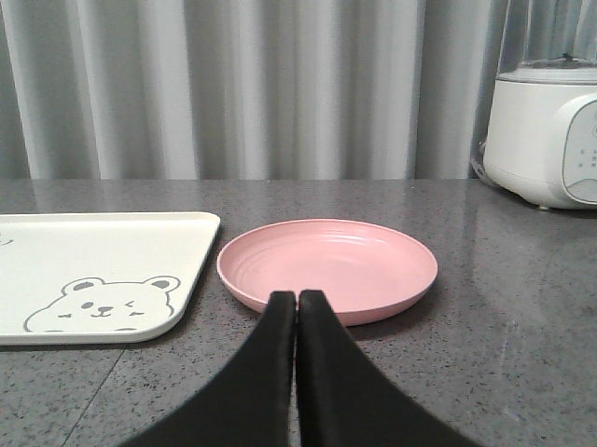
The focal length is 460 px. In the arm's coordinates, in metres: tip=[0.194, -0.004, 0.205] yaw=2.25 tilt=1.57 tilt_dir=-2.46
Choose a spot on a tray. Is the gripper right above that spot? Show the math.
Tray: pixel (106, 277)
Going straight down, the gripper lands: below the picture
Gap right in the picture ~ -0.183 m
Gap up in the picture ~ 0.291 m
Picture right, in the arm's axes = (cos(yaw), sin(yaw)) = (cos(2.25), sin(2.25)) = (-0.628, 0.778)
Picture up, in the arm's axes = (-sin(yaw), cos(yaw)) = (-0.778, -0.628)
Move = gap right * picture right + gap up * picture up = -0.183 * (-0.628, 0.778) + 0.291 * (-0.778, -0.628) = (-0.111, -0.325) m
New position = tip + move = (0.194, -0.004) + (-0.111, -0.325) = (0.083, -0.329) m
Distance to move = sqrt((-0.111)**2 + (-0.325)**2) = 0.343 m
Lined up (within 0.02 m)? 0.343 >= 0.02, so no
